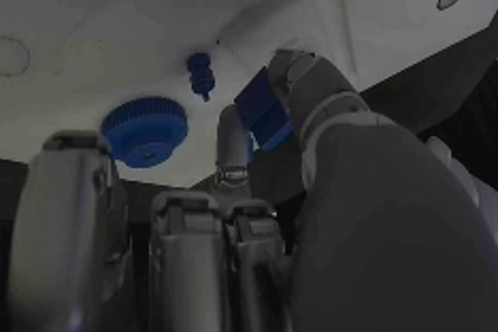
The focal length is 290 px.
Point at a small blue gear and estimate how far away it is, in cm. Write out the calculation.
Location: (145, 130)
Edge pixels: (144, 98), (144, 167)
Span in pixels = 167 - 98 = 69 px
Actual span ≈ 4.3 cm
Distance = focal length · actual span / span in pixels = 290 · 4.3 / 69 = 18.1 cm
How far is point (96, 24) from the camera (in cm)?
10.3
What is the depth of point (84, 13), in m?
0.086
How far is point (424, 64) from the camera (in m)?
0.295
